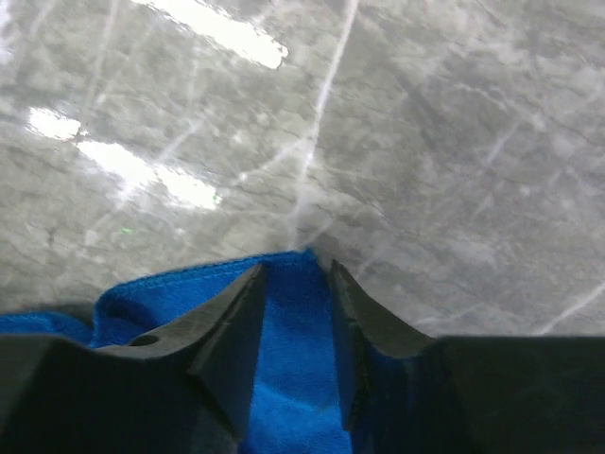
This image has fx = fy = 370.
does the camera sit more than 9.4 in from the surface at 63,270 No.
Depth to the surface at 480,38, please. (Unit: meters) 0.119 m.
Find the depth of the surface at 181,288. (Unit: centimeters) 15.3 cm.
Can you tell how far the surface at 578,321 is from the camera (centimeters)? 15.5 cm.
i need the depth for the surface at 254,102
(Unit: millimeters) 129 mm.
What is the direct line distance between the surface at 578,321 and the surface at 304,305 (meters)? 0.116 m.
